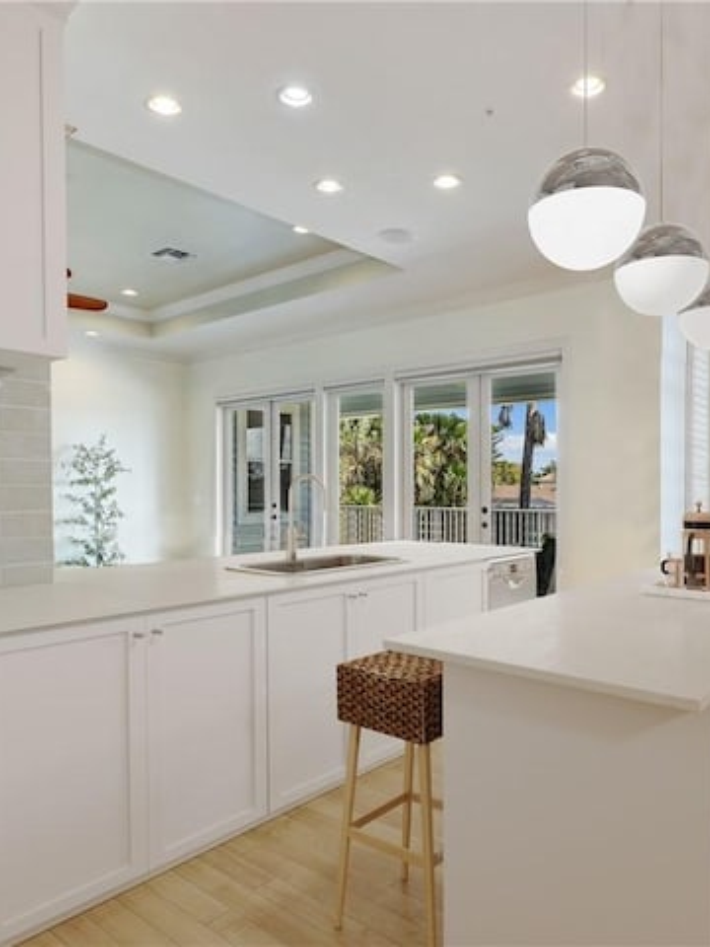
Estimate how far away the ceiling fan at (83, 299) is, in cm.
326.0
